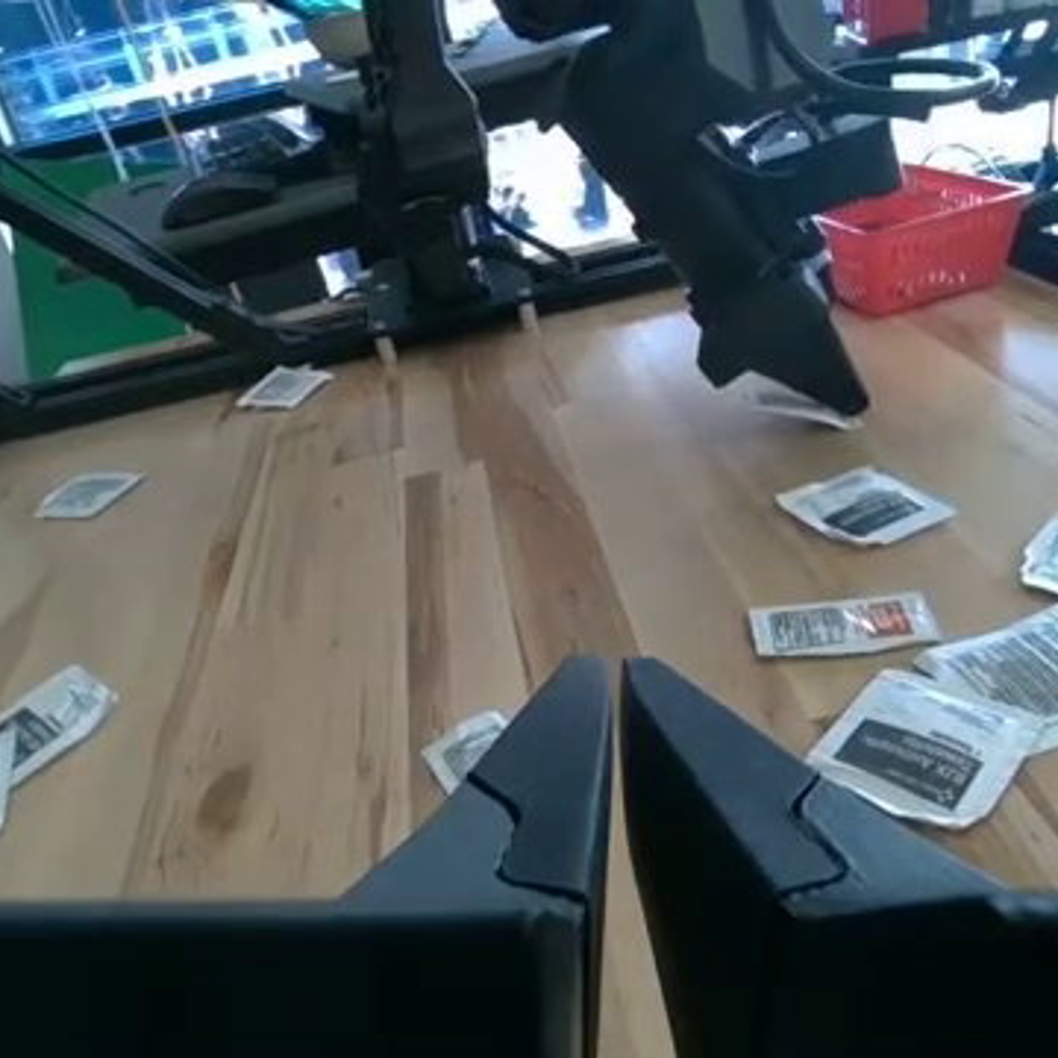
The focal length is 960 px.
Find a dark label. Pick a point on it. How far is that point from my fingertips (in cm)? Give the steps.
Where the fingertips would meet: pixel (627, 693), depth ≈ 10.9 cm
Dark label: pixel (897, 753), depth ≈ 28.4 cm
Forward = object depth - fingertip depth = 28.4 - 10.9 = 17.5 cm
Right of the fingertips ≈ 9.8 cm
Down from the fingertips ≈ 4.8 cm
Distance = √(forward² + right² + down²) = √(17.5² + 9.8² + 4.8²) = 20.6 cm
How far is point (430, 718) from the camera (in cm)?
34.2
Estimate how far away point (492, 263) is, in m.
0.742
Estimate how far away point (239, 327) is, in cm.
69.9
